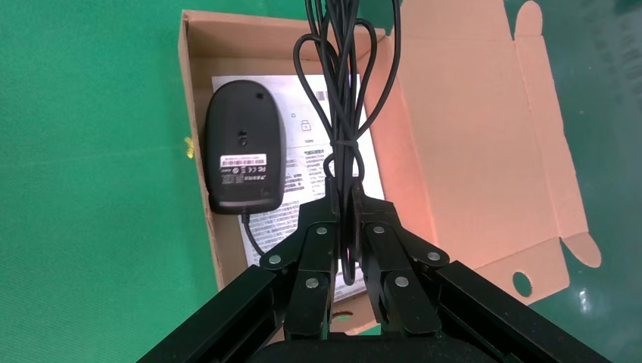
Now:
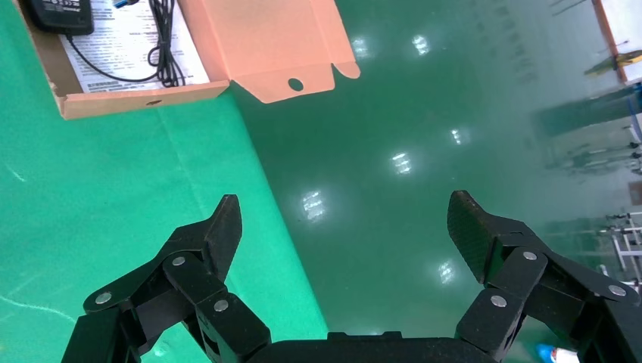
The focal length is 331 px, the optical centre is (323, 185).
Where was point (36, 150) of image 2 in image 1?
out of view
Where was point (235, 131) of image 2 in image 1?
hidden
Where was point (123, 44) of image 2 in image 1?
hidden
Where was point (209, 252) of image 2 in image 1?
on the gripper
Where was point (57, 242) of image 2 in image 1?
out of view
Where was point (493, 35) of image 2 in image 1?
out of view
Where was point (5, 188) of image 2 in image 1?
out of view
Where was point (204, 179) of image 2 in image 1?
out of view
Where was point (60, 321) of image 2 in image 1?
out of view
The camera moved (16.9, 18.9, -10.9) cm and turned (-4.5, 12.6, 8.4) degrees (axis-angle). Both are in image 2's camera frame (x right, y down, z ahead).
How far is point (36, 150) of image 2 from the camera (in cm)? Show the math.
In image 1: out of view, so can't triangulate
Depth ≈ 32.9 cm
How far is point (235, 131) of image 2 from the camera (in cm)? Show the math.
In image 1: hidden, so can't triangulate
Depth ≈ 47.3 cm
